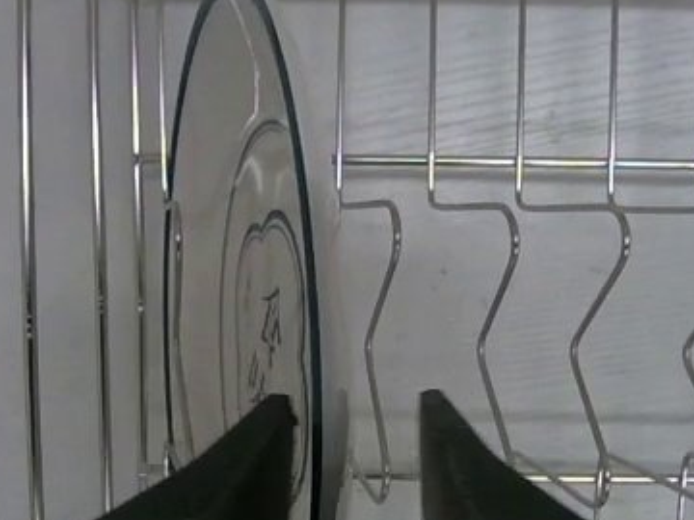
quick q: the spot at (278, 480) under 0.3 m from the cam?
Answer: Yes.
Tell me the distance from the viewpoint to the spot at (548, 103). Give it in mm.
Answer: 274 mm.
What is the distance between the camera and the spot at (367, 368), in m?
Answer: 0.282 m.
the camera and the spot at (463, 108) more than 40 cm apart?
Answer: No.
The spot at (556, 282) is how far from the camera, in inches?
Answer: 10.9 in.
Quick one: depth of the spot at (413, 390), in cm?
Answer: 28.2 cm.
